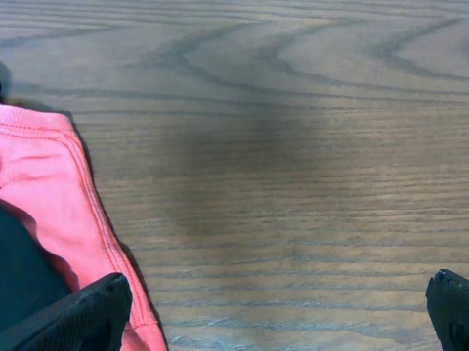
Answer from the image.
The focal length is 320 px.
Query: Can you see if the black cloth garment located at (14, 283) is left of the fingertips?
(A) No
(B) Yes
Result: B
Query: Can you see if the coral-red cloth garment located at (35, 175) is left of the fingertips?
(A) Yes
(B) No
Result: A
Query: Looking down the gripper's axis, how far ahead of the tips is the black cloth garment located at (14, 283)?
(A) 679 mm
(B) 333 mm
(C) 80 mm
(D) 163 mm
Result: C
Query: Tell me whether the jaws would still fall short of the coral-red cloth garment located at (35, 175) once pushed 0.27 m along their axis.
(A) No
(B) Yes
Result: A
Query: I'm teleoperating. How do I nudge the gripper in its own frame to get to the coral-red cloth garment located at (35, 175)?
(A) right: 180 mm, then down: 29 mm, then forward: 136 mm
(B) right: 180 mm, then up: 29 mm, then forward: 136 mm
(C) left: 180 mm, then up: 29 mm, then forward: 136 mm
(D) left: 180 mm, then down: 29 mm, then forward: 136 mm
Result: D
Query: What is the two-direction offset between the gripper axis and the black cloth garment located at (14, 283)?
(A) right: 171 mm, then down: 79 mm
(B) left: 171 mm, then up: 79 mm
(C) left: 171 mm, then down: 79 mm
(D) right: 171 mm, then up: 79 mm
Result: C
